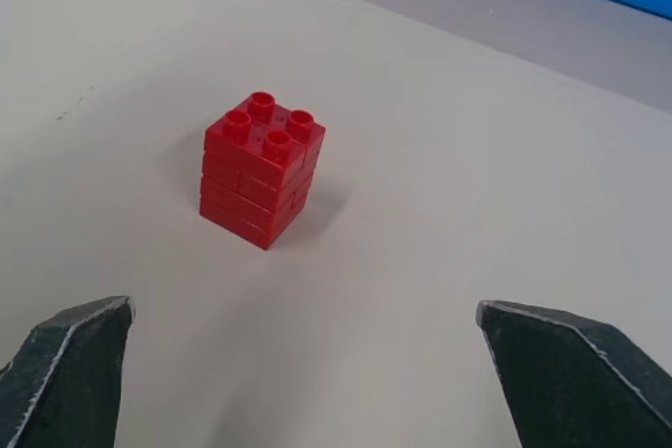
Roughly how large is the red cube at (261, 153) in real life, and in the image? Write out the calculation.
Physical size ~ 4.6 cm
Endpoints: (225, 227), (284, 108)
Size in the image = sqrt((284 - 225)**2 + (227 - 108)**2) = 133 px
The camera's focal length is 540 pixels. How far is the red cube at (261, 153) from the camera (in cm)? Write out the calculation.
Distance = focal length * physical size / size in the image = 540 * 4.6 / 133 = 18.7 cm
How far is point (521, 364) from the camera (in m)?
0.09
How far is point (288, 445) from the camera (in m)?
0.14
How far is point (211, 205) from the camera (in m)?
0.19
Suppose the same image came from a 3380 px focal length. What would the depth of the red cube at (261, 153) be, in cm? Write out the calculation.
Distance = focal length * physical size / size in the image = 3380 * 4.6 / 133 = 116.9 cm
